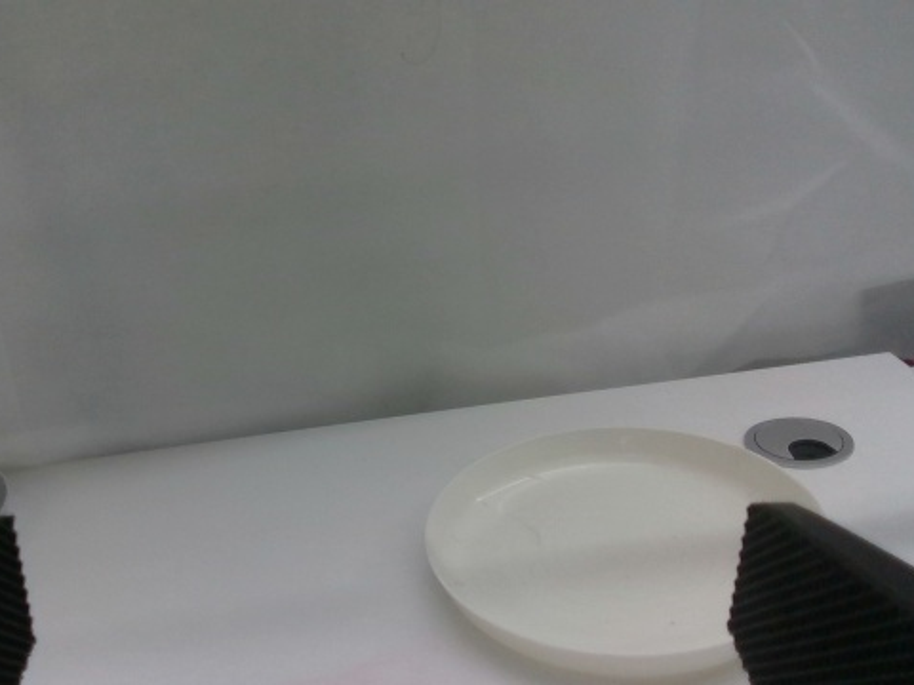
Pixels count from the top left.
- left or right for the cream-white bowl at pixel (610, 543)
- right
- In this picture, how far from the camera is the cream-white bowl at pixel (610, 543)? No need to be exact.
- ~43 cm
